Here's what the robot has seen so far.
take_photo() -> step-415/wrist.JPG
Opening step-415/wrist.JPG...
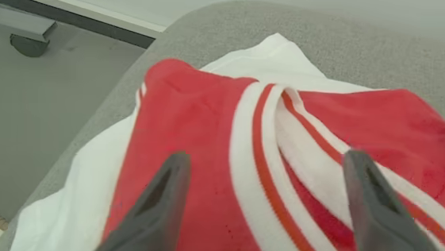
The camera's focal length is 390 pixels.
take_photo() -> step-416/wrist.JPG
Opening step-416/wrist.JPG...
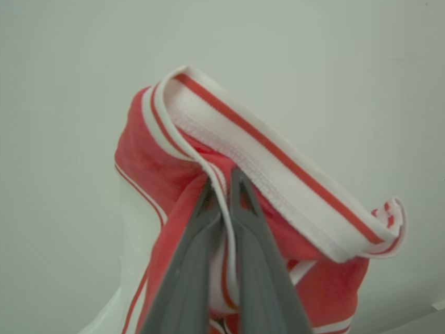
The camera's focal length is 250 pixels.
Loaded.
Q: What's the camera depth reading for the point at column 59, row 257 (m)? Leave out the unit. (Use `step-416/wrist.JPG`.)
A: 0.444
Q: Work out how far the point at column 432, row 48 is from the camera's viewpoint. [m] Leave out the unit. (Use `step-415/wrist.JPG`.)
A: 0.272
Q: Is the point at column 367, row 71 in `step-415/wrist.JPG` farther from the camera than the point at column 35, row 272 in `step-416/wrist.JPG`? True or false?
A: False.
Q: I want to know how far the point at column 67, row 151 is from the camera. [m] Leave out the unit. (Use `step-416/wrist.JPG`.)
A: 0.424
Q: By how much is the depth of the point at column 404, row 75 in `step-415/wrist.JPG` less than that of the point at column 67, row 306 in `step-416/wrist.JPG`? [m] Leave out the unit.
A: 0.214
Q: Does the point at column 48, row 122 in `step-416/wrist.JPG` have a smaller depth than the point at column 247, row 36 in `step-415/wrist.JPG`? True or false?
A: False.
